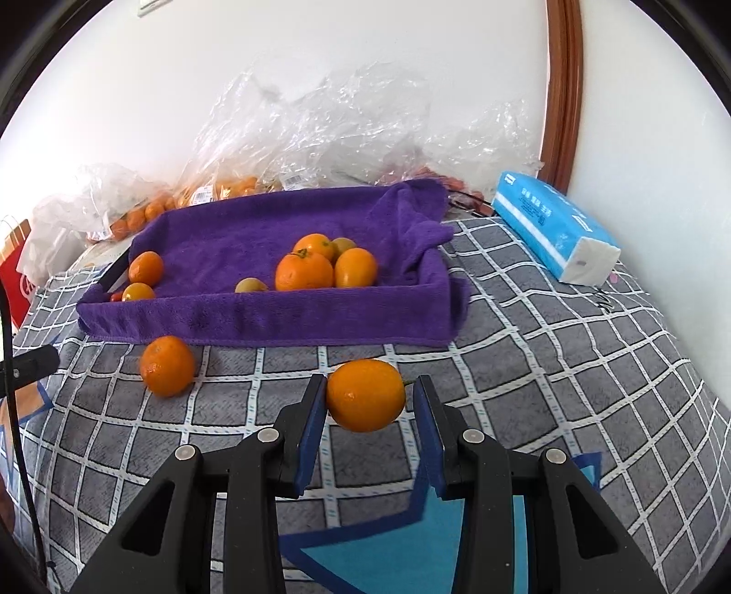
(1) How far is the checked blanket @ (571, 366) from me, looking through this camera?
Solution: around 155 mm
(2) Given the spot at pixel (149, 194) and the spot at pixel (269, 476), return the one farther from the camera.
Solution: the spot at pixel (149, 194)
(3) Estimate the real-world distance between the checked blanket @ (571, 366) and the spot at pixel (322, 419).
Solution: around 165 mm
